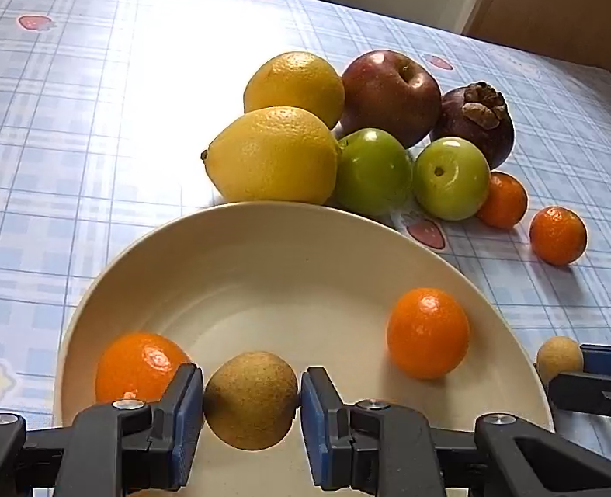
Depth reading at the plate at pixel (307, 251)? Answer: roughly 26.3 cm
Depth reading at point (419, 2)? Answer: roughly 132.8 cm
Depth reading at the small brown fruit at pixel (251, 399)? Answer: roughly 13.4 cm
Depth reading at the red apple at pixel (390, 96)? Answer: roughly 33.1 cm
Depth reading at point (458, 64)? Answer: roughly 52.4 cm
Depth reading at the mangosteen at pixel (476, 123)? Answer: roughly 34.8 cm
